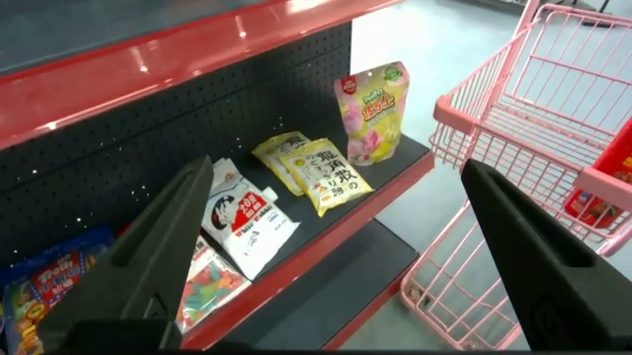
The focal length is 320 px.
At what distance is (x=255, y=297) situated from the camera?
1.802ft

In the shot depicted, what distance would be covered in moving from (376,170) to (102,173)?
1.753ft

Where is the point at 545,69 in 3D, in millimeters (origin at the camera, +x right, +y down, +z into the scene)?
(1542, -777, 2163)

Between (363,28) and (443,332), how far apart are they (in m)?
2.507

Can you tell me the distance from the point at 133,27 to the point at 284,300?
78.6cm

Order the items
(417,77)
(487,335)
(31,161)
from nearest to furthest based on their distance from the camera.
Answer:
1. (31,161)
2. (487,335)
3. (417,77)

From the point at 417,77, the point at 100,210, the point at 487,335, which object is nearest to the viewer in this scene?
the point at 100,210

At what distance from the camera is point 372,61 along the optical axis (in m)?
2.311

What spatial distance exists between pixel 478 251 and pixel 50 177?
1126mm

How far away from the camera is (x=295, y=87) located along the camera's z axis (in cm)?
76.9

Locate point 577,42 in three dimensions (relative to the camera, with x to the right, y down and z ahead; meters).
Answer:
(2.021, -1.103, 2.496)

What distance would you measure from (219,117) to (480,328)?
0.873 m

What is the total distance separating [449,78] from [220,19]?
7.176 feet

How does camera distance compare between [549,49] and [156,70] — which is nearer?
[156,70]

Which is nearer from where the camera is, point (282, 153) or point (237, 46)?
point (237, 46)

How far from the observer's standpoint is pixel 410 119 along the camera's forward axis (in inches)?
71.65

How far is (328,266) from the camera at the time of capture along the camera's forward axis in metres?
0.952

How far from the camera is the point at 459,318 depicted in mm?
913

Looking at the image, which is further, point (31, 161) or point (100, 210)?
point (100, 210)

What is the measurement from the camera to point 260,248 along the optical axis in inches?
22.37

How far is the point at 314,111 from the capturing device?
0.848 meters

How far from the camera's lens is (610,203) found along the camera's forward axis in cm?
44.1

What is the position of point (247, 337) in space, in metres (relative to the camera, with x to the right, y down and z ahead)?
(-0.179, 0.398, 0.839)
